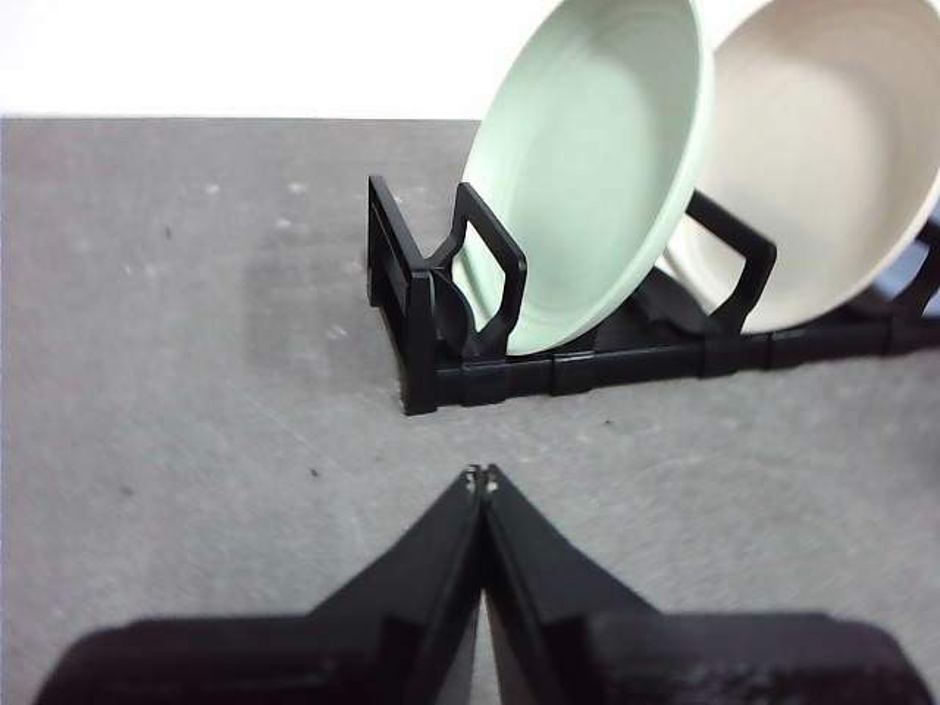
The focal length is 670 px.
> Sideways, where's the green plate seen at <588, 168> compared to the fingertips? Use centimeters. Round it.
That's 6 cm to the right.
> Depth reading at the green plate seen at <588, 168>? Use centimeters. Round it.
35 cm from the camera.
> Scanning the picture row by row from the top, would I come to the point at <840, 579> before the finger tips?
No.
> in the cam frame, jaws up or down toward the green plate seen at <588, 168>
Nudge it up.
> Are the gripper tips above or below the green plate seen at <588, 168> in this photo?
The gripper tips appear below the green plate seen at <588, 168> in the photo.
